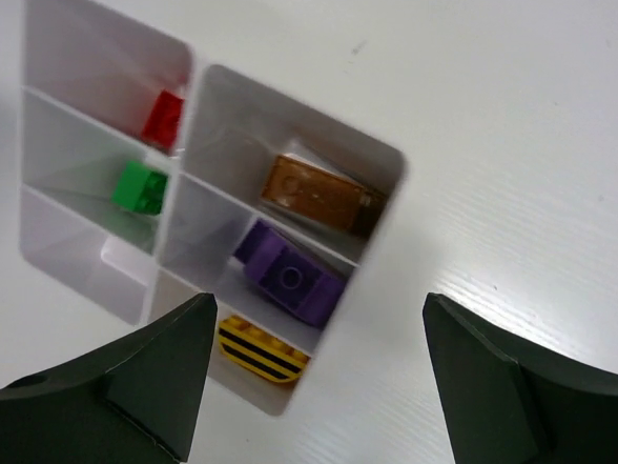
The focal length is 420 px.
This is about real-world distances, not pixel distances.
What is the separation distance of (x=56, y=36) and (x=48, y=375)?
199mm

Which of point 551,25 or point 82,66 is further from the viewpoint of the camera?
point 551,25

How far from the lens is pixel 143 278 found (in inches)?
12.36

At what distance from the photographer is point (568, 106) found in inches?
10.41

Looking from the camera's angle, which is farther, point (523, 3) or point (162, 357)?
point (523, 3)

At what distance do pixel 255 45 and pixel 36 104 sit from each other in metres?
0.154

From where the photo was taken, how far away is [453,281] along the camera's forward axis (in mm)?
272

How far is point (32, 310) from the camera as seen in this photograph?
333mm

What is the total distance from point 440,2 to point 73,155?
26.2 cm

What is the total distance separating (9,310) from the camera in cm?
33.7

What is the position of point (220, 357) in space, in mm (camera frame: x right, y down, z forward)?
(-56, 79, 261)

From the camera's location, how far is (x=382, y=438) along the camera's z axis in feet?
0.900

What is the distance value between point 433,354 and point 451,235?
0.153m

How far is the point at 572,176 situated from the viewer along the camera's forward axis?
26.1cm

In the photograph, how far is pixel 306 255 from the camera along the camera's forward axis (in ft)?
0.817

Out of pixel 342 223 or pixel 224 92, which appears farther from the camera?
pixel 342 223

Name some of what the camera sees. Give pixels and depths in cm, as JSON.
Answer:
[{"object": "purple brick", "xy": [291, 274], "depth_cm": 24.6}, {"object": "red brick", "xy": [165, 118], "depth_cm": 27.6}, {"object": "yellow striped brick", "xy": [259, 347], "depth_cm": 26.0}, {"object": "orange-brown brick", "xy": [313, 192], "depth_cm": 26.7}, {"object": "green brick", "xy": [139, 186], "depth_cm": 28.3}]

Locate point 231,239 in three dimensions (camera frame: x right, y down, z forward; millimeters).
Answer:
(-51, 5, 279)
